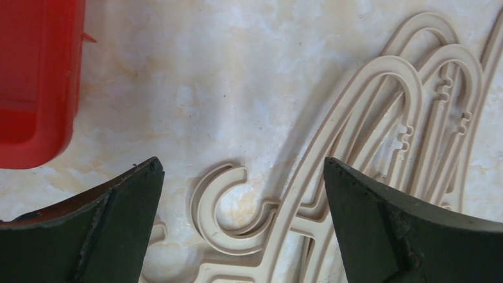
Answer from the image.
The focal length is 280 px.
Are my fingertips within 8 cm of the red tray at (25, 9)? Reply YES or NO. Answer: NO
